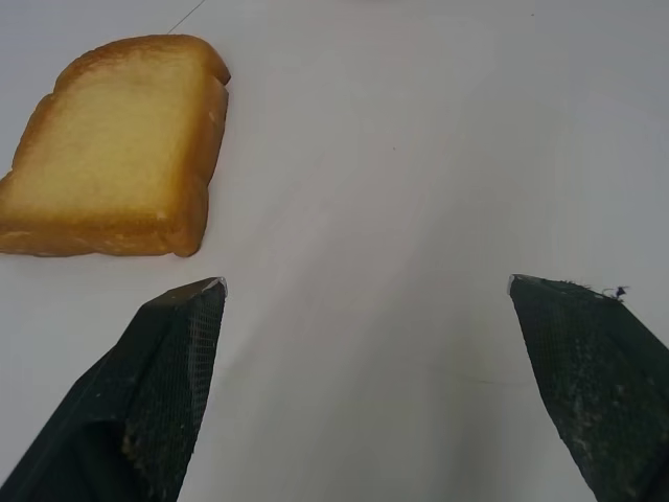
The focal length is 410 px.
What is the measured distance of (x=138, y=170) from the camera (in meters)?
0.197

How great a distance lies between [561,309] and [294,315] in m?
0.108

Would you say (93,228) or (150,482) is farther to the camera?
(93,228)

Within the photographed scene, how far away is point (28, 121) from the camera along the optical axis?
0.233 meters

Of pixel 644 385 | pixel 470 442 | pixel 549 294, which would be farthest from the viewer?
pixel 470 442

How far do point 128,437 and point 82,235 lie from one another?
0.534 ft

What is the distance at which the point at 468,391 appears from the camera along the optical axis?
134 millimetres

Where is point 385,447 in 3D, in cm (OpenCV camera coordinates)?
(1.7, 6.5, 13.7)

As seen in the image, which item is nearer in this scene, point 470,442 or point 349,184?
point 470,442

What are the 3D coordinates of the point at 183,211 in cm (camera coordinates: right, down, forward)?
(-6.7, -1.8, 18.4)

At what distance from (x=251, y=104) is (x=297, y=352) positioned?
0.468 feet

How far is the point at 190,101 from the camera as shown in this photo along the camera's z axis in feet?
0.703

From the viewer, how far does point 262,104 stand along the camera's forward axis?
0.227 metres

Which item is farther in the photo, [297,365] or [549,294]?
[297,365]

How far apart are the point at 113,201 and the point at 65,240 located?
0.030 metres

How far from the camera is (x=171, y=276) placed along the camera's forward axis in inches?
7.30

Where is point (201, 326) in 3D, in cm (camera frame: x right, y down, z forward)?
(-2.7, 1.5, 8.4)

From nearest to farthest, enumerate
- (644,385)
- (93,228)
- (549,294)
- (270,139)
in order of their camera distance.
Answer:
(644,385) < (549,294) < (93,228) < (270,139)

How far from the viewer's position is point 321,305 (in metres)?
0.168

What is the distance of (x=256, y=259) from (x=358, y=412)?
7.8 centimetres

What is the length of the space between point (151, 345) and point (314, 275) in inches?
4.37

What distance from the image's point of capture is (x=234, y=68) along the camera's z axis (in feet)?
0.800

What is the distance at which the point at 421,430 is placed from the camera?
135 mm
